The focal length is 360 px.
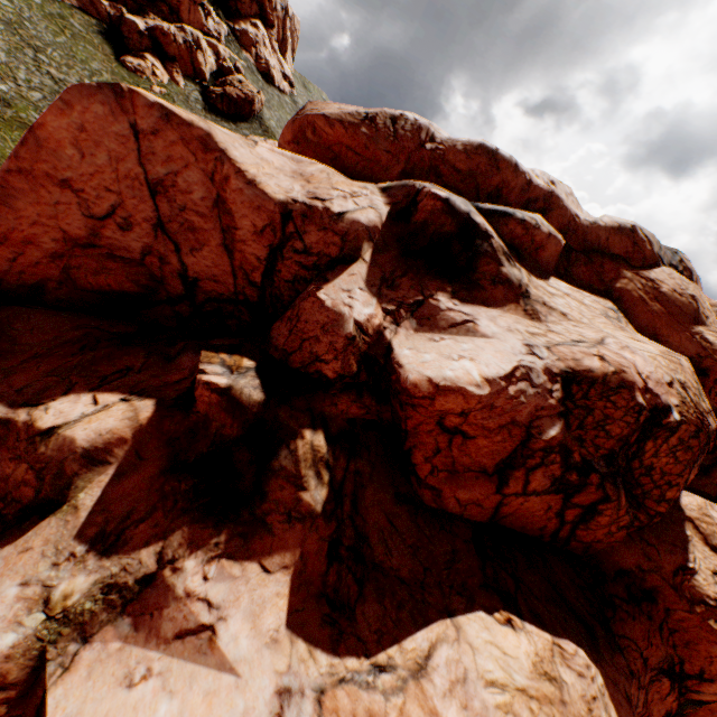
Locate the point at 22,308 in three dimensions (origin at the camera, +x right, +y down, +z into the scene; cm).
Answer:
(-1565, -232, 1672)

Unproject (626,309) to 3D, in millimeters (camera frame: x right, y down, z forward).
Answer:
(18688, -3394, 24969)

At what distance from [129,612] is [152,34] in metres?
67.1

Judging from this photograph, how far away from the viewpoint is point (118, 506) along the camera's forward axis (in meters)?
12.9

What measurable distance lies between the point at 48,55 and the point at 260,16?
159 feet

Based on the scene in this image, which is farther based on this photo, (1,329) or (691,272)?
(691,272)

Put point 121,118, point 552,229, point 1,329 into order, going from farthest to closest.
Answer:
point 552,229 > point 121,118 > point 1,329

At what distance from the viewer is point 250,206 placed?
18.4 metres

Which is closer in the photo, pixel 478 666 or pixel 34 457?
pixel 478 666

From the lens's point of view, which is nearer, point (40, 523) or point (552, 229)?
point (40, 523)

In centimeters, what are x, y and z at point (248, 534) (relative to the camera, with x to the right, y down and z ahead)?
(-397, 635, 1290)

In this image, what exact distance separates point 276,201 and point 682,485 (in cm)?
2403

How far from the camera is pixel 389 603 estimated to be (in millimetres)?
11953

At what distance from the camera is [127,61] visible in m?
45.8

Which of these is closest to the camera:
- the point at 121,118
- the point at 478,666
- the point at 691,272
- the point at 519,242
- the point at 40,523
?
the point at 478,666

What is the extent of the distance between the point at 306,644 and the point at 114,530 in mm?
7568

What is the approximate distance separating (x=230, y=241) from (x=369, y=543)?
52.8ft

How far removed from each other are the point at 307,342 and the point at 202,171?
11027mm

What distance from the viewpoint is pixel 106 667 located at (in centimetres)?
1044

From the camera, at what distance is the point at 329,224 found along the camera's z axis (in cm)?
1892

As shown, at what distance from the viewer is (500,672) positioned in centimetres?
1052

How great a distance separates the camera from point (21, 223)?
1744 cm

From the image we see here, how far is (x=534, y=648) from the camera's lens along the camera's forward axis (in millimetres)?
11414
